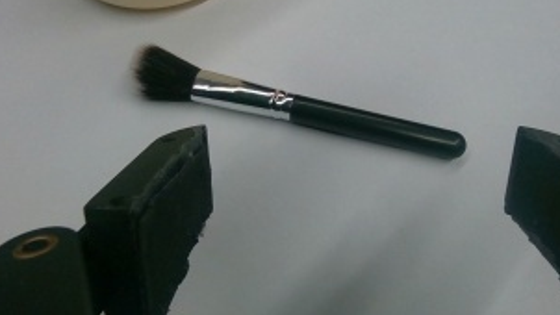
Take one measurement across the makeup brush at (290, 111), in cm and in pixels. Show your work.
True size ≈ 14.4 cm
Endpoints: (135, 67), (452, 158)
Size in the image = √((452 − 135)² + (158 − 67)²) = 330 px
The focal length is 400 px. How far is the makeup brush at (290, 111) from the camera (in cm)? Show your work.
Distance = focal length × true size / size in the image = 400 × 14.4 / 330 = 17.5 cm
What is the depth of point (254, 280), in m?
0.142
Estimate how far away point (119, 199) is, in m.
0.065
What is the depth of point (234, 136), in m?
0.174
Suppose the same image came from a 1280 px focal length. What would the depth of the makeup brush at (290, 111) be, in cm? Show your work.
Distance = focal length × true size / size in the image = 1280 × 14.4 / 330 = 55.9 cm
